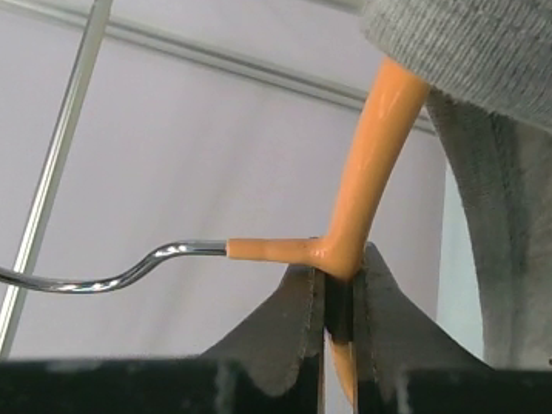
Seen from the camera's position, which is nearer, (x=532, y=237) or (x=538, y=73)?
(x=538, y=73)

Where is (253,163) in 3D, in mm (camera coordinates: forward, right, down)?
(995, -34, -71)

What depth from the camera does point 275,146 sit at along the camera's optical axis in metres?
1.01

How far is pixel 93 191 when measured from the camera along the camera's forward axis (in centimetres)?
92.2

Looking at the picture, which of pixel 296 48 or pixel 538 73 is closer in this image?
pixel 538 73

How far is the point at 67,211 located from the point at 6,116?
0.17 metres

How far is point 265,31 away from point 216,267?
14.83 inches

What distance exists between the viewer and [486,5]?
69mm

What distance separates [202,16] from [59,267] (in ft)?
1.42

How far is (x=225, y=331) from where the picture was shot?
0.90 metres

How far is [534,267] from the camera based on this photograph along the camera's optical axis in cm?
15.1

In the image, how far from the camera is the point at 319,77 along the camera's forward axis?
1046mm

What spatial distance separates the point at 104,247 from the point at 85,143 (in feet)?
0.53

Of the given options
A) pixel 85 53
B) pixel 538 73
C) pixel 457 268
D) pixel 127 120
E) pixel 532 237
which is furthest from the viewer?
pixel 127 120

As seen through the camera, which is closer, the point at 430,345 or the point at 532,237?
the point at 430,345

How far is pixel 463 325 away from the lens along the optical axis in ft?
2.69

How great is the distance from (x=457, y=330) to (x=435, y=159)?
1.189ft

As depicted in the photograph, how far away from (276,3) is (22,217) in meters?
0.47

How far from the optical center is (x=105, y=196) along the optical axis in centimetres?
92.3

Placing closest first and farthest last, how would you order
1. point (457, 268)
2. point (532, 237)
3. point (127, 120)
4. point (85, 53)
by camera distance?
1. point (532, 237)
2. point (85, 53)
3. point (457, 268)
4. point (127, 120)

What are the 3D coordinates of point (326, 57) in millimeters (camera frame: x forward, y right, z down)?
(986, 84, -247)

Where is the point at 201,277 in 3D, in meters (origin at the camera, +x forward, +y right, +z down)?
(0.916, -0.108, 0.104)

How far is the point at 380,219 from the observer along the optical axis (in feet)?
3.32
